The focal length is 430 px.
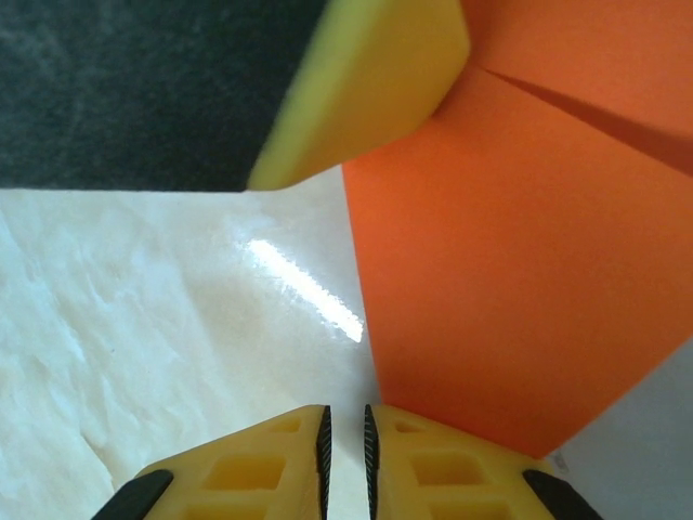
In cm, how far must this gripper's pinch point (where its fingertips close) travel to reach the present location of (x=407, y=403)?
1.4

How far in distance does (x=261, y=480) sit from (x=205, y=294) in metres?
0.056

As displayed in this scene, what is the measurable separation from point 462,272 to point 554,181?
2.4cm

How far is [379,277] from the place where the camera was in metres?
0.093

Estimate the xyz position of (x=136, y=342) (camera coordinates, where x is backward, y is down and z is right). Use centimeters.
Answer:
(-12.8, 2.4, -6.4)

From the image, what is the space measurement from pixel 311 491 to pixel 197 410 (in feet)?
0.225

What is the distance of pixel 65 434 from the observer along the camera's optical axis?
5.94 inches

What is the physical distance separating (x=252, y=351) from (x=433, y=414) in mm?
48

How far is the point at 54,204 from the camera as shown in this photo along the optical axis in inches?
5.34

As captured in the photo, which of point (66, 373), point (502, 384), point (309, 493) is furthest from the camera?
point (66, 373)

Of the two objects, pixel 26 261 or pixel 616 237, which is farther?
pixel 26 261

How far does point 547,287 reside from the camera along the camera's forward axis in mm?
79

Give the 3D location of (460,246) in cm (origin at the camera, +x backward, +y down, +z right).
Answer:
(-8.5, -0.4, 2.3)

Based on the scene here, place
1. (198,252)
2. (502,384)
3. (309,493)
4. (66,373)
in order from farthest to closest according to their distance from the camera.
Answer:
(66,373) > (198,252) > (502,384) > (309,493)

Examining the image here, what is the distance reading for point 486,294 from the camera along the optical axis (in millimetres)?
84

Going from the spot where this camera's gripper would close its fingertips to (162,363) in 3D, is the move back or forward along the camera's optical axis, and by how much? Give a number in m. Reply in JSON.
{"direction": "forward", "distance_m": 0.032}

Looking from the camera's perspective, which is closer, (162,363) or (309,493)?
(309,493)

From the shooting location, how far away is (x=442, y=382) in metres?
0.090

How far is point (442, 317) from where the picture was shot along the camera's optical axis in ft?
0.290

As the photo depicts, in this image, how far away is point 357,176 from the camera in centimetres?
9.2

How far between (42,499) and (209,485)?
151 mm

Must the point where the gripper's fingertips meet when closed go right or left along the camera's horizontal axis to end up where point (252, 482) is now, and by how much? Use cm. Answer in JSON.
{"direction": "left", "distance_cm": 1.7}

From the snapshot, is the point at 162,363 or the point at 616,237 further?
the point at 162,363

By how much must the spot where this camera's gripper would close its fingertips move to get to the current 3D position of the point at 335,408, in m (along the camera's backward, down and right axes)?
(-0.009, -0.001, -0.003)

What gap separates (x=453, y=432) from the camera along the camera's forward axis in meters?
0.075

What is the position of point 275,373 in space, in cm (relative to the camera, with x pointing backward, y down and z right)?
(-10.8, 2.8, -1.8)

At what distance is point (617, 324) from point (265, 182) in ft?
0.216
